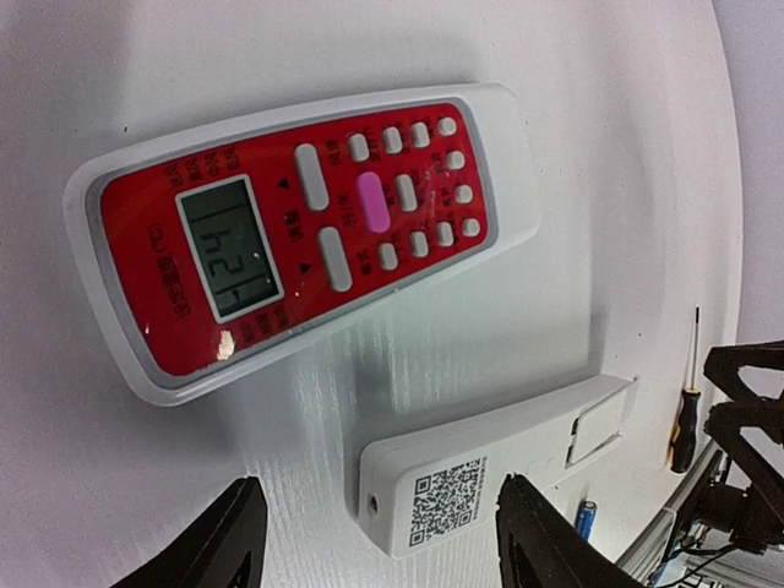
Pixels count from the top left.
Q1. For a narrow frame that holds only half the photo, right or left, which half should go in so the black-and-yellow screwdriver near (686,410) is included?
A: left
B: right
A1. B

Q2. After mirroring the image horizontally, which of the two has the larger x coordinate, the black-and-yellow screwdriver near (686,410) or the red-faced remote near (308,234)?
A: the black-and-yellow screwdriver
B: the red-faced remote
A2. B

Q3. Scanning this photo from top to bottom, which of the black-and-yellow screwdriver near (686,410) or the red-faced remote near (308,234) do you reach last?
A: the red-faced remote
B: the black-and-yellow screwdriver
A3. B

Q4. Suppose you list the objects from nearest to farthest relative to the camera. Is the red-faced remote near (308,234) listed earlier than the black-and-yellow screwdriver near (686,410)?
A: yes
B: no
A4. A

